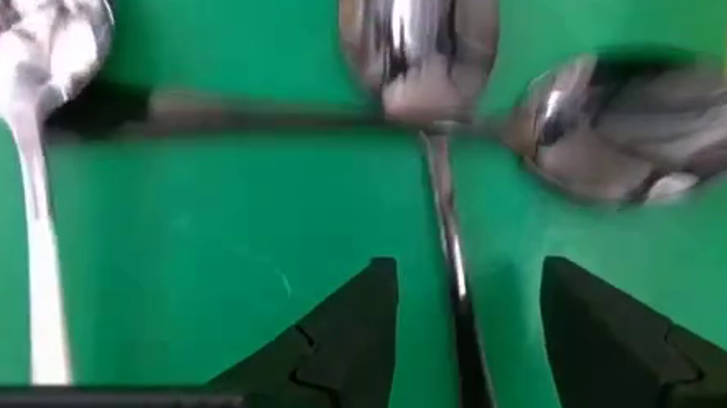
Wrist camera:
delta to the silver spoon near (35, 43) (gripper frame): Left by 9.7 cm, up by 4.5 cm, forward by 3.0 cm
